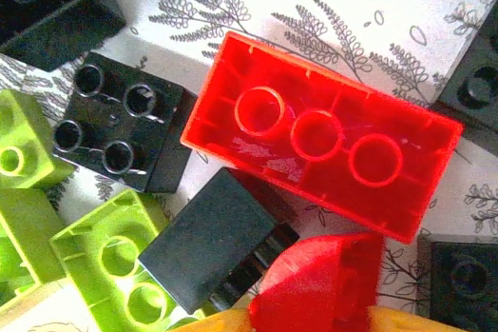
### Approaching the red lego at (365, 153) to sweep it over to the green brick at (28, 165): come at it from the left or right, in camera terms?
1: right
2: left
1: right

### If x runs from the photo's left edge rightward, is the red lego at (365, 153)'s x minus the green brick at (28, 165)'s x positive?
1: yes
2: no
1: yes

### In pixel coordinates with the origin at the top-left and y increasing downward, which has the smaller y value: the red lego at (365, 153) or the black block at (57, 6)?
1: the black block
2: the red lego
1: the black block

